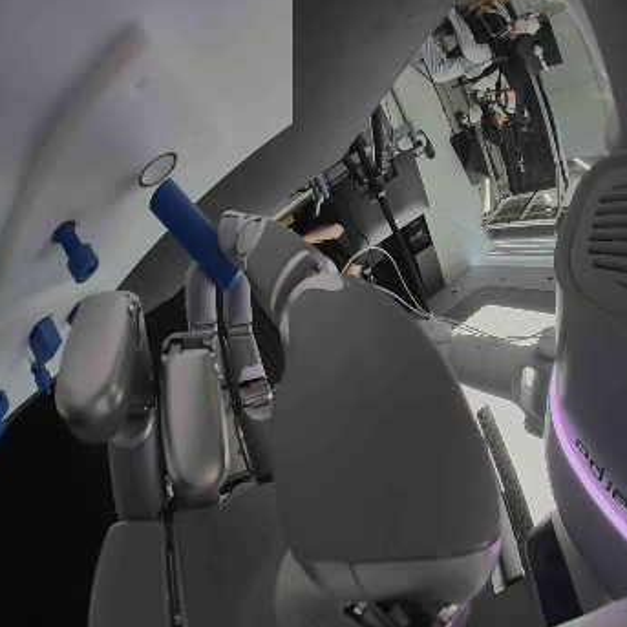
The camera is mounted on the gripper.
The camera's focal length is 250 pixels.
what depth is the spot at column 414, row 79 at It's 236.3 cm away.
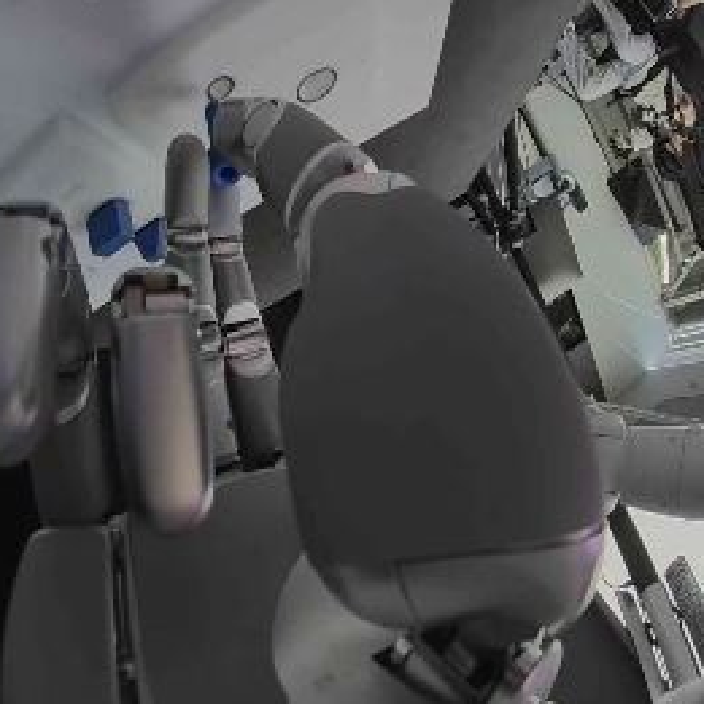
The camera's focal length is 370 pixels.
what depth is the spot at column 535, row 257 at It's 145.2 cm away.
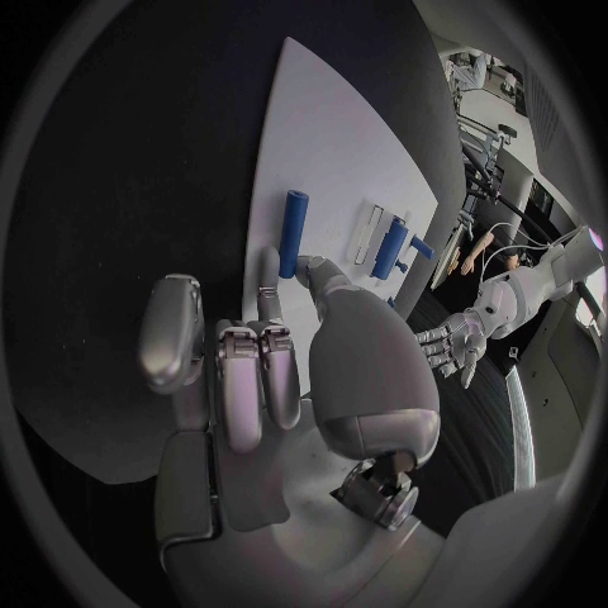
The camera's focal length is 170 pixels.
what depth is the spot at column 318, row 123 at It's 8.9 cm away.
